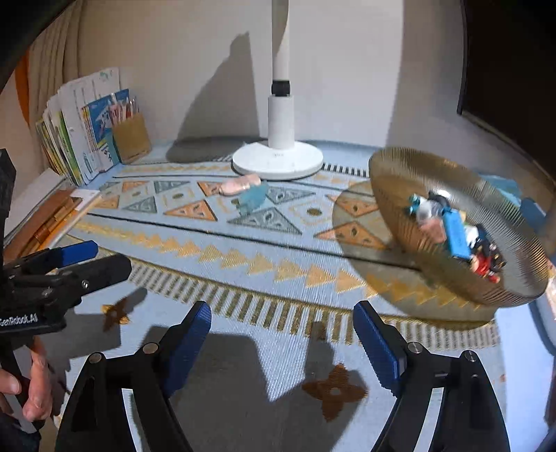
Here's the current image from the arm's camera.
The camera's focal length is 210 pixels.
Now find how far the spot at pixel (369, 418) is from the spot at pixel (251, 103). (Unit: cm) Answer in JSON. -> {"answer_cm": 51.9}
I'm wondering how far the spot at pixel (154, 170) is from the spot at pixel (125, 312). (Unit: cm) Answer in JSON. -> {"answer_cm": 32.8}
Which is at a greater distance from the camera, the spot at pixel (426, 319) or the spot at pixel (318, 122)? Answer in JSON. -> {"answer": "spot at pixel (318, 122)"}
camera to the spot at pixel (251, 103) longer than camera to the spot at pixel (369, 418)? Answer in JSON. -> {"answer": true}
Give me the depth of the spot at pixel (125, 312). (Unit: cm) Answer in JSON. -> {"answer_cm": 15.4}
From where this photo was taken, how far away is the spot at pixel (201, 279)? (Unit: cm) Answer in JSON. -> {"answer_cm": 18.5}
